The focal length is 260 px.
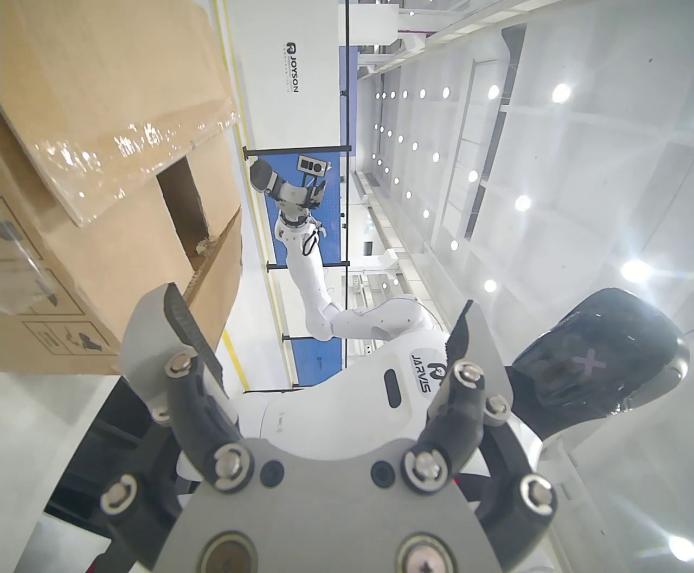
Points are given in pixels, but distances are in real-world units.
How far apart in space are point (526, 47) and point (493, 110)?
93.8cm

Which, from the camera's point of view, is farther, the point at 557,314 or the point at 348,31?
the point at 557,314

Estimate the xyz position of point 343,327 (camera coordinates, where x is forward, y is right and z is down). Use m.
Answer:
(0.718, 0.032, 0.101)

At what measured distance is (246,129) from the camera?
2.625m

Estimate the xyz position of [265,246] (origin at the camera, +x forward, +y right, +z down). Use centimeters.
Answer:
(355.0, -90.9, -61.3)

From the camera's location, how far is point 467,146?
492.0cm

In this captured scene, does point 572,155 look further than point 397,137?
No

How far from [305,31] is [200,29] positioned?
274.7cm

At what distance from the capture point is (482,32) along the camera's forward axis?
13.218 feet

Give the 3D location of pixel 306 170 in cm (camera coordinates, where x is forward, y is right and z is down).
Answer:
(57.1, -5.7, -26.6)

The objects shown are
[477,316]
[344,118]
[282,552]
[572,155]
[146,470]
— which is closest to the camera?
[282,552]

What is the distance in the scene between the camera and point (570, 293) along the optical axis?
3670mm

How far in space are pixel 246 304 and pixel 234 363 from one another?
0.709m

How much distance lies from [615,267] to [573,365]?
429.5 cm

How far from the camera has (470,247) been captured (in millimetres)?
5201

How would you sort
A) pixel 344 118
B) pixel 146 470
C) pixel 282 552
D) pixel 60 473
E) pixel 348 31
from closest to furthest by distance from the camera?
pixel 282 552, pixel 146 470, pixel 60 473, pixel 348 31, pixel 344 118

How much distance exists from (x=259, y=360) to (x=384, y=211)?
18.314 feet

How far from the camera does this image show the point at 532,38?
337.0cm

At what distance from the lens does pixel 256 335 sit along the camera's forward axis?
3.120m

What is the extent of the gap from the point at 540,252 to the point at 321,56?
410.6 centimetres

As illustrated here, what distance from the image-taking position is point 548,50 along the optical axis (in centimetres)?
322.0

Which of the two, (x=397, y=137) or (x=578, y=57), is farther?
(x=397, y=137)

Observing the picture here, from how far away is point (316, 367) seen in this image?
4294mm
